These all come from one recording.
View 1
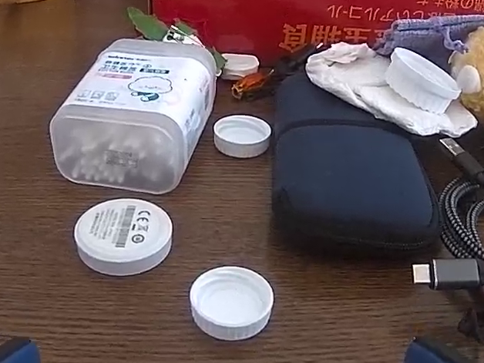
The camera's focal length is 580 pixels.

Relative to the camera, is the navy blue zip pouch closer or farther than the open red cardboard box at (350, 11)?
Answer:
Closer.
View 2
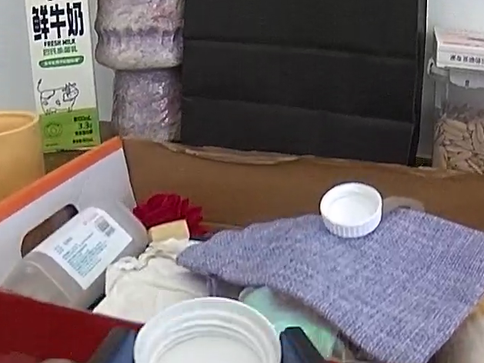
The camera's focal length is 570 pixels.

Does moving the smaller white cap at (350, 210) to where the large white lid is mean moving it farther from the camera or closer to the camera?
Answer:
Closer.
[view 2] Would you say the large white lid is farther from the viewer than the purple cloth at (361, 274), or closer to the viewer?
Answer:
Closer.
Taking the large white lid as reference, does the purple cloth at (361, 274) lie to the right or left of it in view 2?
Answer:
Right.
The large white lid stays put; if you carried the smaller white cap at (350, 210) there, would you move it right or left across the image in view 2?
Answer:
Left.
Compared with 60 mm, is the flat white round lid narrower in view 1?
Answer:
Yes.
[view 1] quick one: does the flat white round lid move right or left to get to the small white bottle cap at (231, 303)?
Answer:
Right.
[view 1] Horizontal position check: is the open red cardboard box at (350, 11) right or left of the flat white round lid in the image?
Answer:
Right.
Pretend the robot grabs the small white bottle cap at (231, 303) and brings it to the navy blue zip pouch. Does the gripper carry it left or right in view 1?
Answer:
Right.
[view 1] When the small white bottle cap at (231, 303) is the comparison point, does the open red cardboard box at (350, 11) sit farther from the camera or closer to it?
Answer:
Farther.
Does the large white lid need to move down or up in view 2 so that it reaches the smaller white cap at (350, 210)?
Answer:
Up.
